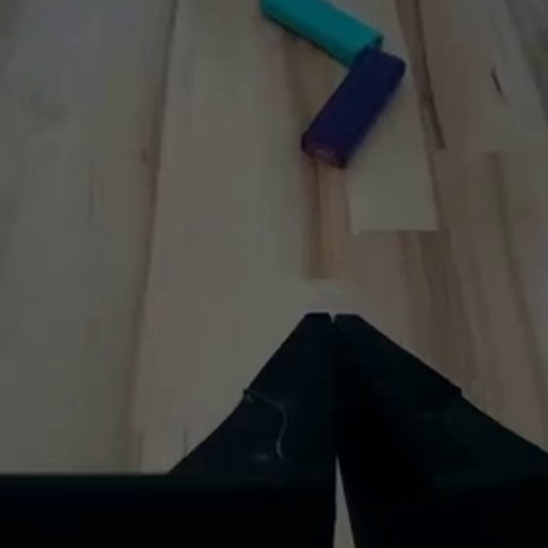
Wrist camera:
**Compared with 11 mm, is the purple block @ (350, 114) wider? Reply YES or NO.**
YES

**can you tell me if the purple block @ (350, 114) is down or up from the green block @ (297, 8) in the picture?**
Down

